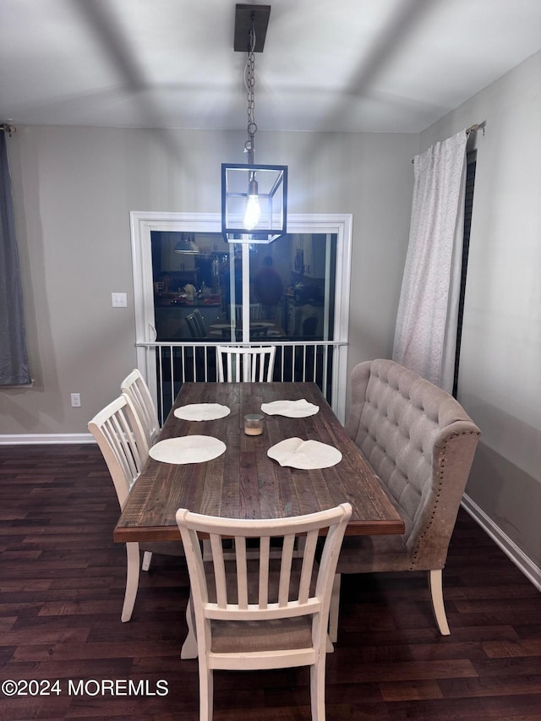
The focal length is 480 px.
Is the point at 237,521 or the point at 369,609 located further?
the point at 369,609

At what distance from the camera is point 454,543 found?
8.78ft

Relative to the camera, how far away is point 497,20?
6.75ft

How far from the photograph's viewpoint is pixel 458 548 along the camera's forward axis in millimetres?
2633

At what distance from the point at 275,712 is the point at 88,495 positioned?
1976 mm

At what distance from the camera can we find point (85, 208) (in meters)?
3.79

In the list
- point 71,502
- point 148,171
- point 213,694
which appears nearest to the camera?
point 213,694

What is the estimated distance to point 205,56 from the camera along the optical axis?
241 cm

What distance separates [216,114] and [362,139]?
1215 millimetres

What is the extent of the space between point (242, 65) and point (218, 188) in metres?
1.34

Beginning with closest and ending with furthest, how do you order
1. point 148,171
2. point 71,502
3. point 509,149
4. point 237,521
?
point 237,521, point 509,149, point 71,502, point 148,171

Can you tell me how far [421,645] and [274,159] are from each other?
3399mm

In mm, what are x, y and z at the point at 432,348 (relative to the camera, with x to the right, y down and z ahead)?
(1107, -81, 3250)

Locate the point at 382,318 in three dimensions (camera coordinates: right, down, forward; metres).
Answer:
(0.97, -0.36, 4.09)

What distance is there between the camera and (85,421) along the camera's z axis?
4.09 meters

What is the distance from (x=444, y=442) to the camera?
5.70 feet

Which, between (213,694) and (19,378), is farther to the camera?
(19,378)

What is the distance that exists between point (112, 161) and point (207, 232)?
0.91 metres

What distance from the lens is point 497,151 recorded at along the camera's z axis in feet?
8.87

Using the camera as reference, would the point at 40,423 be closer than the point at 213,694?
No

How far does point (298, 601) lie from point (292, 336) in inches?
118

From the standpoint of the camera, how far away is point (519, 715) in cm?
164

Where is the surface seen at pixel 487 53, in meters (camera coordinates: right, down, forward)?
(1.08, -1.53, 2.37)
